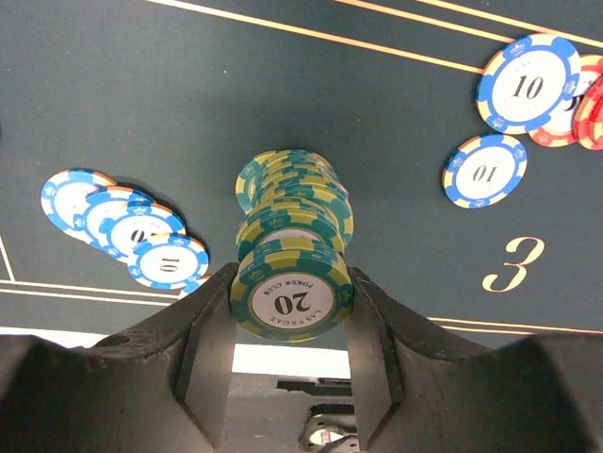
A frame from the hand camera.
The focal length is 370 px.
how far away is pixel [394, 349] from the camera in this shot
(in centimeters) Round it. 7
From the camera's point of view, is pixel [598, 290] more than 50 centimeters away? no
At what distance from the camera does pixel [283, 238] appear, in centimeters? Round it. 12
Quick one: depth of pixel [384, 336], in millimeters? 81
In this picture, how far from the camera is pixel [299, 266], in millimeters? 110
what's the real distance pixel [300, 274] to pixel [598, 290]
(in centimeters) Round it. 24
